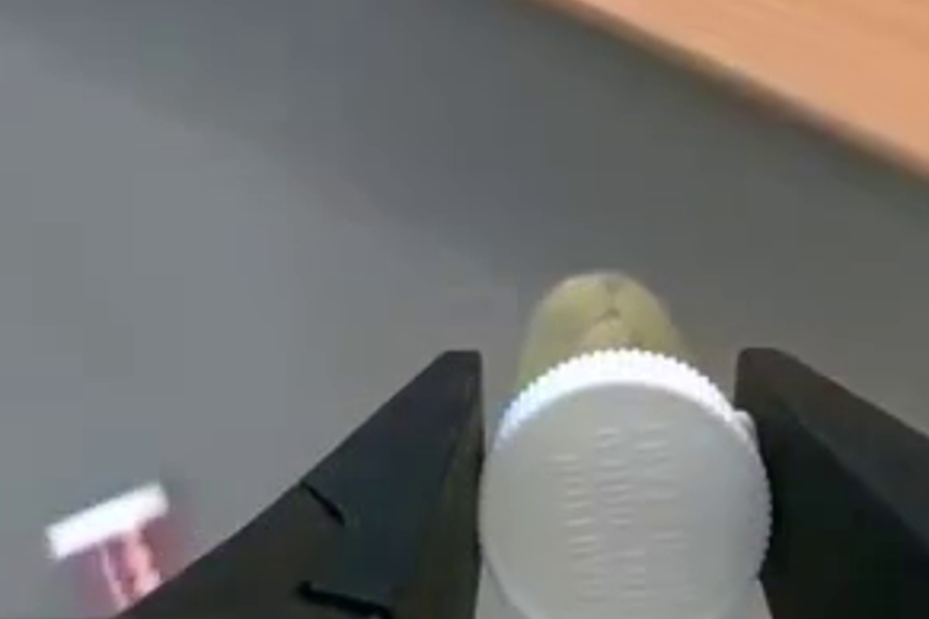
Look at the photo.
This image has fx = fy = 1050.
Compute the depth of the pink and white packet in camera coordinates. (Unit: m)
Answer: Roughly 0.245 meters.
